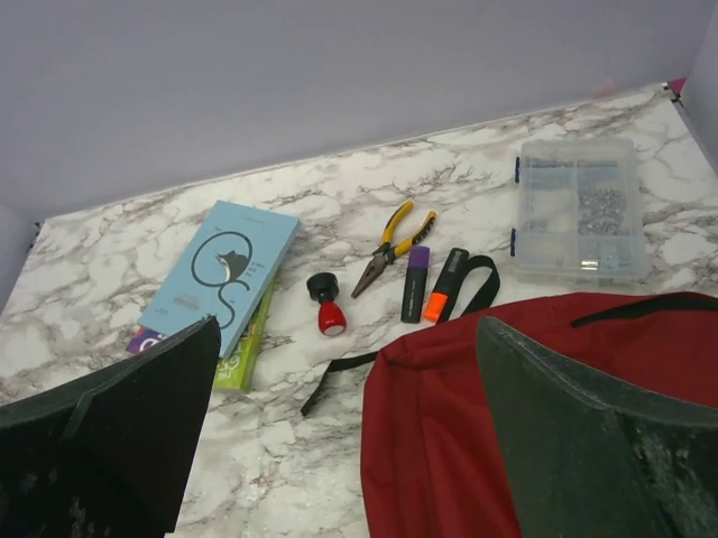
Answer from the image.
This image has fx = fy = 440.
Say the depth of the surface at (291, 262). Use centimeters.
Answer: 64.5 cm.
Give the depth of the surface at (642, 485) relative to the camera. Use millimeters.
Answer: 61 mm from the camera.
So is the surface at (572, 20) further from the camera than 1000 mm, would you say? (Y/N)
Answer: N
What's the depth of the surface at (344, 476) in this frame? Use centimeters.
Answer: Around 47.2 cm.
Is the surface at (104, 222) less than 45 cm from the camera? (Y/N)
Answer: N
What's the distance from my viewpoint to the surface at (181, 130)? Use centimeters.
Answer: Somewhere near 70.6 cm.
